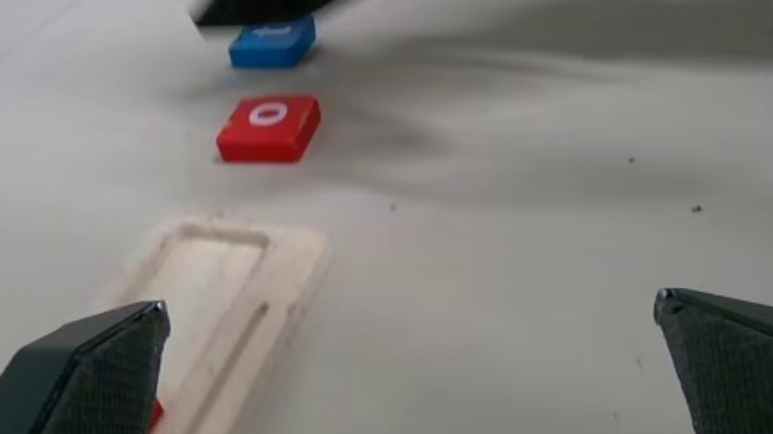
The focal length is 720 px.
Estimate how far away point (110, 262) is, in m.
0.22
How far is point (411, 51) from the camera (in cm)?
28.2
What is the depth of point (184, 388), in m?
0.17
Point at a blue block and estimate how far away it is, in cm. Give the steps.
Location: (269, 44)
Opposite edges: (230, 54), (317, 38)
Apparent span = √((317 − 230)² + (54 − 38)²) = 88 px
Real span ≈ 3.6 cm
Depth = focal length × real span ÷ apparent span = 720 × 3.6 ÷ 88 = 29.5 cm
